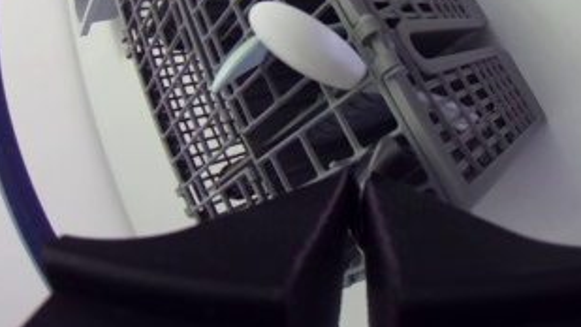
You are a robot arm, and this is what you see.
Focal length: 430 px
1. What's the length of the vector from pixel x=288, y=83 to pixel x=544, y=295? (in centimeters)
Best guess: 12.8 cm.
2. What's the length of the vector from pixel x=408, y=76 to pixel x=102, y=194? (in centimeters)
Best guess: 67.9 cm.
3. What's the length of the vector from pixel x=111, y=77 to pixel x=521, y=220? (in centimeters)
Best guess: 56.6 cm.
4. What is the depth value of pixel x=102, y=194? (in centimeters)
The camera is 68.7 cm from pixel x=102, y=194.
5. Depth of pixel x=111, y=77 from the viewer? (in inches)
I'd say 23.2 in.
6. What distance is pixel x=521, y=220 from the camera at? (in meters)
Around 0.217 m.
